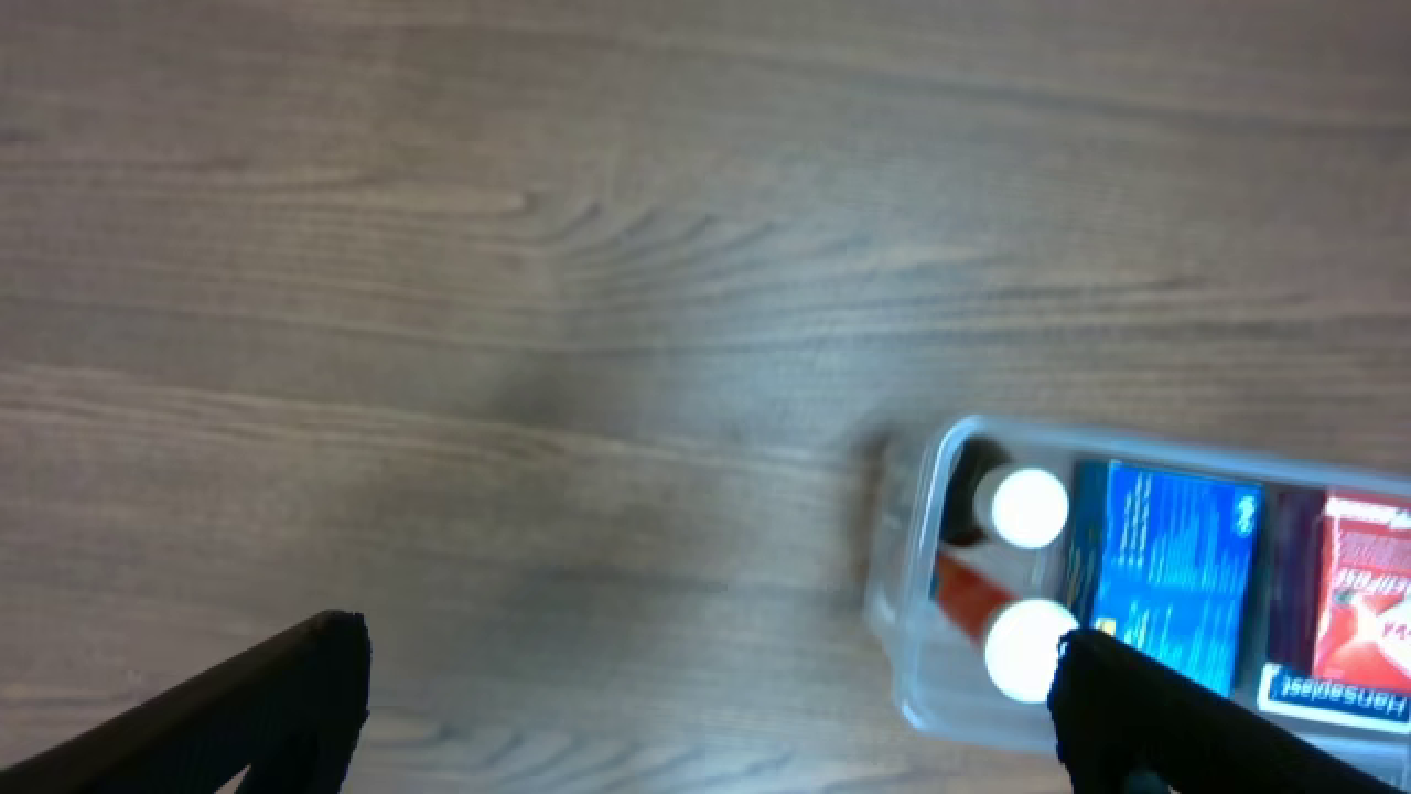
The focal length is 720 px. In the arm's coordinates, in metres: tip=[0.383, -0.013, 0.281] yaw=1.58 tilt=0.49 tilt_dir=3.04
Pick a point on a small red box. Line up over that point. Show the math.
Small red box: pixel (1363, 587)
Where the gripper would land: (673, 479)
Gap right in the picture ≈ 0.312 m
Gap up in the picture ≈ -0.040 m
Picture right, in the arm's axes = (cos(yaw), sin(yaw)) = (cos(1.58), sin(1.58)) = (-0.009, 1.000)
Picture up, in the arm's axes = (-sin(yaw), cos(yaw)) = (-1.000, -0.009)
Move = gap right × picture right + gap up × picture up = 0.312 × (-0.009, 1.000) + (-0.040) × (-1.000, -0.009) = (0.037, 0.312) m
Goal = tip + move = (0.383, -0.013) + (0.037, 0.312) = (0.420, 0.299) m
Distance to move = √(0.037² + 0.312²) = 0.314 m
Lined up before the move (within 0.02 m)? 0.314 ≥ 0.02, so no
